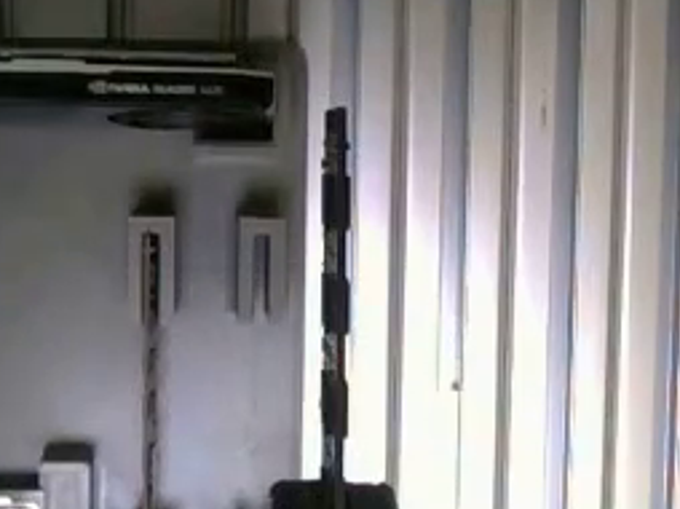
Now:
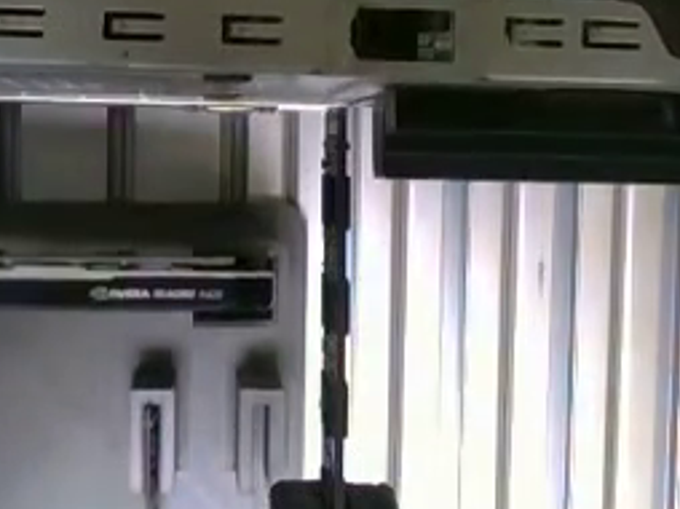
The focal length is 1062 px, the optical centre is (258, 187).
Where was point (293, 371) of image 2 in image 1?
[293, 210]
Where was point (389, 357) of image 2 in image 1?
[391, 197]
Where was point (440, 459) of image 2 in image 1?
[442, 302]
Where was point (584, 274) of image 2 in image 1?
[587, 116]
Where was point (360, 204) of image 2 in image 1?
[361, 41]
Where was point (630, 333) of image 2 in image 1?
[633, 176]
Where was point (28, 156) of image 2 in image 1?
out of view
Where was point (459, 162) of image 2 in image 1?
out of view
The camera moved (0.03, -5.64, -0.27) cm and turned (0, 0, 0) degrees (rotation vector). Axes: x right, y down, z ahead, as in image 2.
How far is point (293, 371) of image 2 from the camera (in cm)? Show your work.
Match in image 1: (293, 210)
Lens distortion: small
Without the rotation = (293, 210) rotated by (0, 0, 0) degrees = (293, 210)
Parallax in y = 210 − 371 = -161 px
Pixels from centre = 210 − 187 = 23 px
Depth = (focal length × move down − pixels from centre × move ahead) / parallax = (1062 × (-5.64) − 23 × (-0.27)) / (-161) = (-5989.68 − (-6.21)) / (-161) = -5983.47 / (-161) = 37.2 cm
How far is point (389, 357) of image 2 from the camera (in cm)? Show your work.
Match in image 1: (391, 197)
Lens distortion: small
Without the rotation = (391, 197) rotated by (0, 0, 0) degrees = (391, 197)
Parallax in y = 197 − 357 = -160 px
Pixels from centre = 197 − 187 = 10 px
Depth = (focal length × move down − pixels from centre × move ahead) / parallax = (1062 × (-5.64) − 10 × (-0.27)) / (-160) = (-5989.68 − (-2.7)) / (-160) = -5986.98 / (-160) = 37.4 cm
